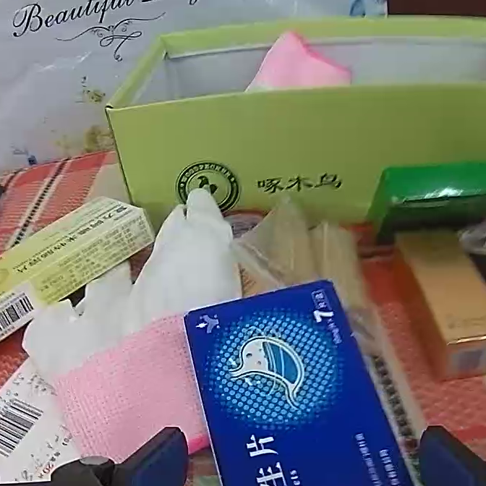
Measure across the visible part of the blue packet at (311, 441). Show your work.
Actual size ≈ 5.4 cm
Edges: (218, 468), (387, 420)
Apparent size = sqrt((387 - 218)^2 + (468 - 420)^2) = 176 px
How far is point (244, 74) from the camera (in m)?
0.391
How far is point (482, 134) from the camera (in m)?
0.272
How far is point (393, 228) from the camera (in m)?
0.274
